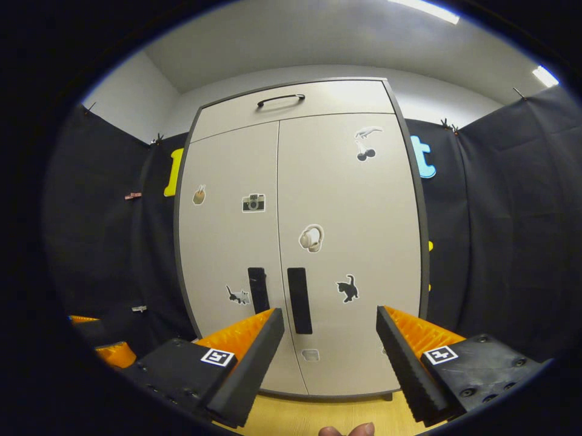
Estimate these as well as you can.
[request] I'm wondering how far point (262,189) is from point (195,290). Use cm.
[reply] 33 centimeters
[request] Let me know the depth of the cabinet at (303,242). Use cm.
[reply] 31 centimeters
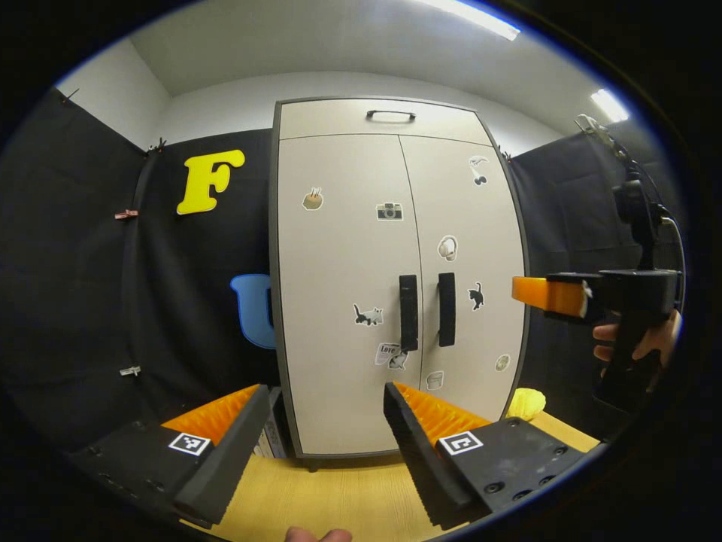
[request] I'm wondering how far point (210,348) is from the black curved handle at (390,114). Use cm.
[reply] 104 centimeters
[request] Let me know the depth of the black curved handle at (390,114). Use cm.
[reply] 46 centimeters
